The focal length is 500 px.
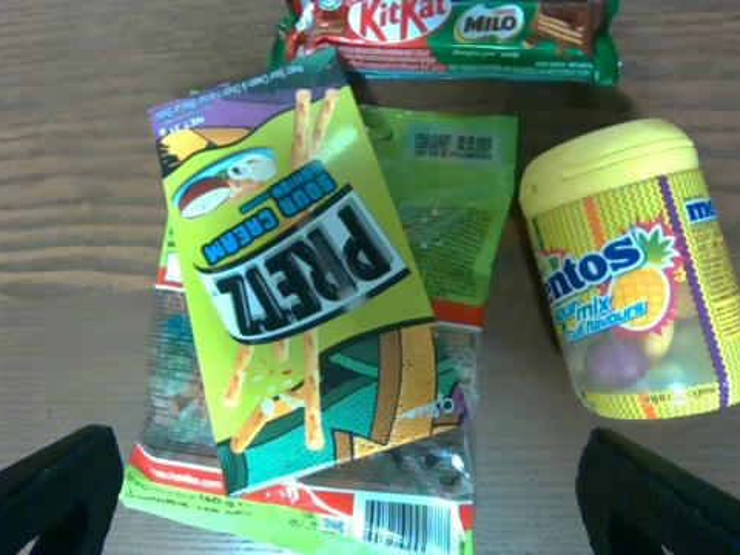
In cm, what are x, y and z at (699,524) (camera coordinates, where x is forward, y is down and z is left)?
(6.6, 3.2, -4.2)

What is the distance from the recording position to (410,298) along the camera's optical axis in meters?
0.165

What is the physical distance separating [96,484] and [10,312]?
6.98 inches

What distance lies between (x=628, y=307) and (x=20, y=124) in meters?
0.265

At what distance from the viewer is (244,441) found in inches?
6.21

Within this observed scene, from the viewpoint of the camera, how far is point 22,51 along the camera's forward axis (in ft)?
0.743

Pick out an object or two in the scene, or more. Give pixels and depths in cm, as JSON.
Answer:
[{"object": "Pretz pack", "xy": [287, 262], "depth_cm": 17.2}, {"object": "green-and-red bag", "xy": [312, 501], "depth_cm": 18.1}]

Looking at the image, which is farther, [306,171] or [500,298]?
[500,298]

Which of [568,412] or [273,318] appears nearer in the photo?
[273,318]

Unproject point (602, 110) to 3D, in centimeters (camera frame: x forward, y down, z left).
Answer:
(21.5, -7.0, -9.7)

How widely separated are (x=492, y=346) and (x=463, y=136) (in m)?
0.089

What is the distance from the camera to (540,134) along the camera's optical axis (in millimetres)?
215

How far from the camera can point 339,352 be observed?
0.531 ft

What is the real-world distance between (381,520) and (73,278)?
0.551 feet

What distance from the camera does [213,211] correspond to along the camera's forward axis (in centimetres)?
18.0

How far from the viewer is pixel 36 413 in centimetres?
21.5

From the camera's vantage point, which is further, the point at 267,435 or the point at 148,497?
the point at 148,497

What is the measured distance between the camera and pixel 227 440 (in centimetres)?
15.8
